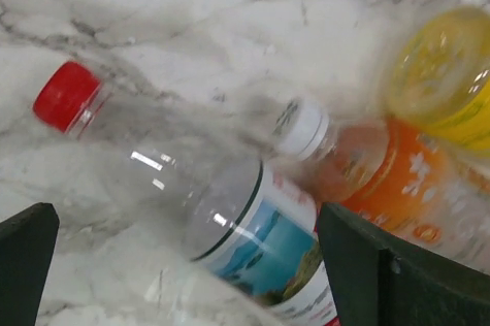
**Sharing only one half of the picture, left or right, which half would mostly leave out the yellow bottle at (x=482, y=90)?**
left

**If the image were flipped left-to-right, on which side of the white cap at (x=302, y=122) would the yellow bottle at (x=482, y=90) be, right or left?**
left

